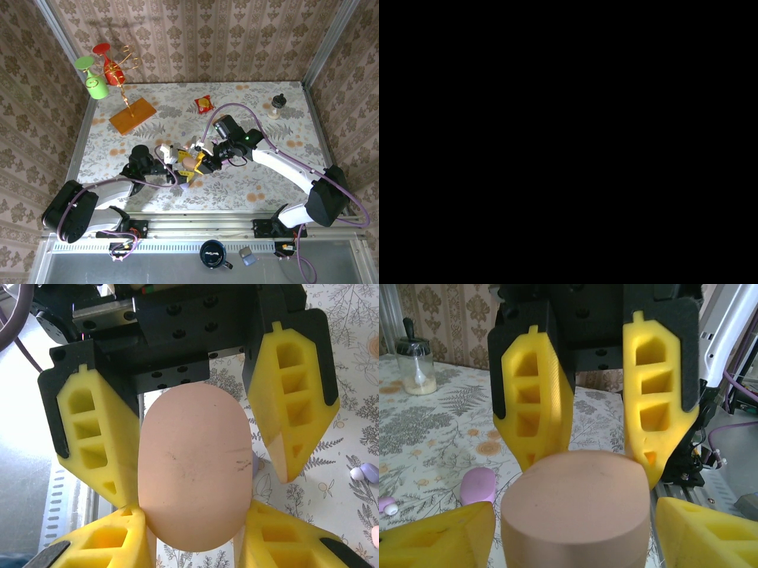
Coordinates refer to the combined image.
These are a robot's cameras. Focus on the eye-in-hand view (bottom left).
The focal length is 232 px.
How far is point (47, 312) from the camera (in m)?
0.291
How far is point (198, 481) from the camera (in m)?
0.078
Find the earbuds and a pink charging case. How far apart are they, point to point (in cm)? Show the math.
Earbuds: pixel (366, 474), depth ~ 22.3 cm
Pink charging case: pixel (195, 455), depth ~ 7.9 cm
Difference in the image plane ~ 17.3 cm
Depth difference = 22.3 - 7.9 = 14.4 cm
Straight-line distance = sqrt(difference in the image plane**2 + depth difference**2) = sqrt(17.3**2 + 14.4**2) = 22.5 cm
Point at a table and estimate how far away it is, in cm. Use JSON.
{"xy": [355, 349], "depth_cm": 28.5}
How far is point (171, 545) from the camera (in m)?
0.079
